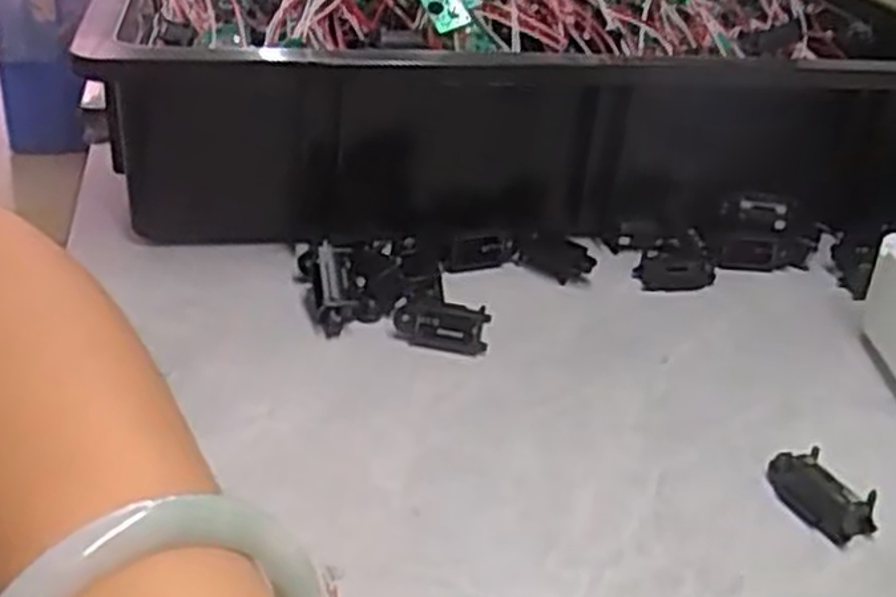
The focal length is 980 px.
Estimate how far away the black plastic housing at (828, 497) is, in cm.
30.8
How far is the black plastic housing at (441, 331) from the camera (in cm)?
37.6
